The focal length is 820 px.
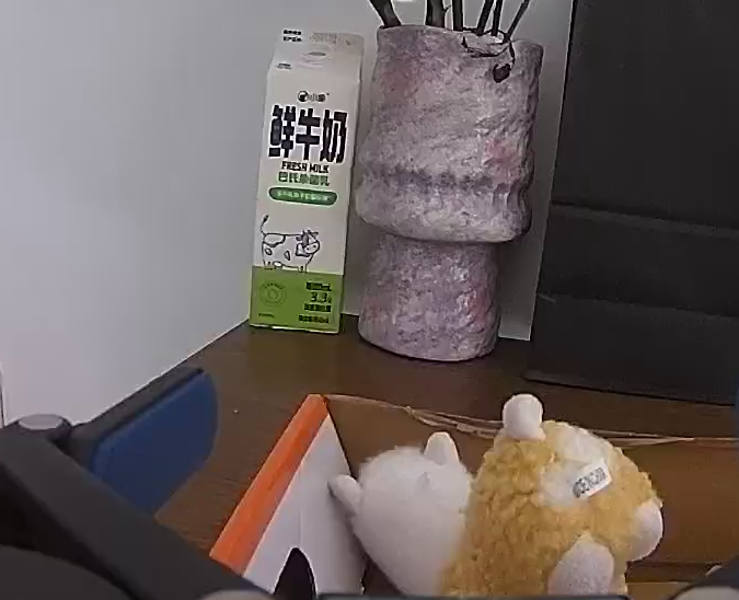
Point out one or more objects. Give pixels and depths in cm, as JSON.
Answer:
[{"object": "brown bench", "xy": [254, 370], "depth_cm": 56.9}, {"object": "milk carton", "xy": [309, 184], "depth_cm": 62.3}, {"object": "yellow plush", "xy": [551, 518], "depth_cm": 22.2}, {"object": "cardboard box", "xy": [276, 496], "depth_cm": 26.2}, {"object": "black bag", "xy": [726, 173], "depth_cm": 52.6}]

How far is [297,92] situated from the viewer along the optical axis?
1.995ft

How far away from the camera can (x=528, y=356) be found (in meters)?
0.59

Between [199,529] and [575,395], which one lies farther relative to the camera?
[575,395]

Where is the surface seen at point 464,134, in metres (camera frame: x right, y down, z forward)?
(0.066, -0.115, 0.558)

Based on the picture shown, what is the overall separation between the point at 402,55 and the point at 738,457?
0.37 meters

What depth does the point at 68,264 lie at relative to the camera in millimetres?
819

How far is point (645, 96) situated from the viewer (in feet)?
1.75

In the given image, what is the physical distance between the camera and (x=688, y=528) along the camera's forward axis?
334 mm

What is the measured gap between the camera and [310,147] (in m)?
0.62

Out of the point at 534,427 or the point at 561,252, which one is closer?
the point at 534,427

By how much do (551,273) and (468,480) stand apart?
29.4 cm

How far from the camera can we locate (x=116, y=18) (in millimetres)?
744

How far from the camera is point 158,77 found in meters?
0.74

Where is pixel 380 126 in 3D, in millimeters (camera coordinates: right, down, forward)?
(7, -126, 586)

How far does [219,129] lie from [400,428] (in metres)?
0.47

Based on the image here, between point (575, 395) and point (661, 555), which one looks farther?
point (575, 395)
